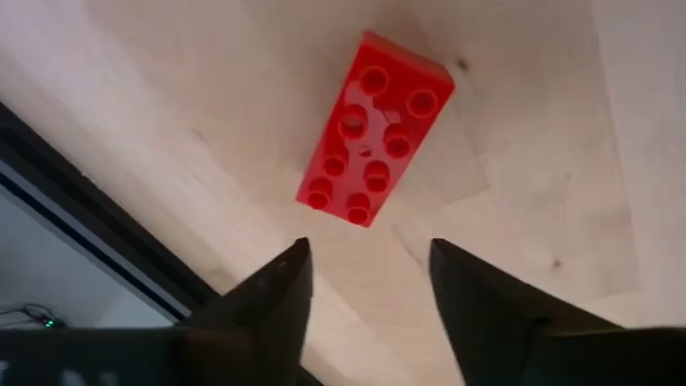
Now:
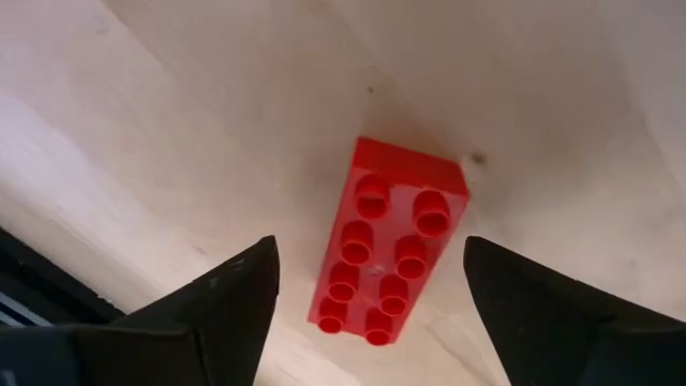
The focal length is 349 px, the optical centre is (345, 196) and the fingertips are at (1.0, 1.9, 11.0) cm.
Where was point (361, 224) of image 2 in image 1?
[360, 103]
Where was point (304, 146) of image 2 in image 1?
[312, 34]
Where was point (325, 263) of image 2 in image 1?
[319, 147]
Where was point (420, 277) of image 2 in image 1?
[404, 157]
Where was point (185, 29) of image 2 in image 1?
out of view
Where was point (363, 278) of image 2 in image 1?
[353, 156]
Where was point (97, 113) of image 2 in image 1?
out of view
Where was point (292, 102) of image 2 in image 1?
out of view
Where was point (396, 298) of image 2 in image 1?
[379, 177]
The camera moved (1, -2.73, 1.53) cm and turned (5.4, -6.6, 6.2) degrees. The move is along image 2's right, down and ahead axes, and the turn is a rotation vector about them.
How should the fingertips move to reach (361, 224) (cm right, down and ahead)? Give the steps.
Same point in image 1: (360, 103)
Lens distortion: small
Corrected for the turn = (360, 103) rotated by (-5.4, 6.6, -6.2) degrees = (392, 133)
Disparity in y = 133 - 224 = -91 px
Pixels from centre = 133 - 196 = -63 px
Depth = (focal length · move down - pixels from centre · move ahead) / disparity = (349 · (-2.73) - (-63) · 1.53) / (-91) = (-952.77 - (-96.39)) / (-91) = -856.38 / (-91) = 9.4 cm
Right of the camera = (x - centre x) · depth / focal length = (361 - 345) · 9.4 / 349 = 0.4 cm
Down from the camera = (y - centre y) · depth / focal length = (224 - 196) · 9.4 / 349 = 0.8 cm
Offset = (right, down, depth) - fingertips = (0.4, 0.8, 9.4) - (1.0, 1.9, 11.0) = (-0.6, -1.1, -1.6) cm
Between the fingers? maybe
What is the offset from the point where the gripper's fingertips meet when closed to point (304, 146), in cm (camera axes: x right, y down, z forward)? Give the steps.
Same point in image 1: (312, 34)
Lens distortion: small
Corrected for the turn = (312, 34) rotated by (-5.4, 6.6, -6.2) degrees = (338, 75)
Disparity in y = 75 - 146 = -71 px
Pixels from centre = 75 - 196 = -121 px
Depth = (focal length · move down - pixels from centre · move ahead) / disparity = (349 · (-2.73) - (-121) · 1.53) / (-71) = (-952.77 - (-185.13)) / (-71) = -767.64 / (-71) = 10.8 cm
Right of the camera = (x - centre x) · depth / focal length = (304 - 345) · 10.8 / 349 = -1.3 cm
Down from the camera = (y - centre y) · depth / focal length = (146 - 196) · 10.8 / 349 = -1.5 cm
Offset = (right, down, depth) - fingertips = (-1.3, -1.5, 10.8) - (1.0, 1.9, 11.0) = (-2.3, -3.4, -0.2) cm
Between the fingers? no
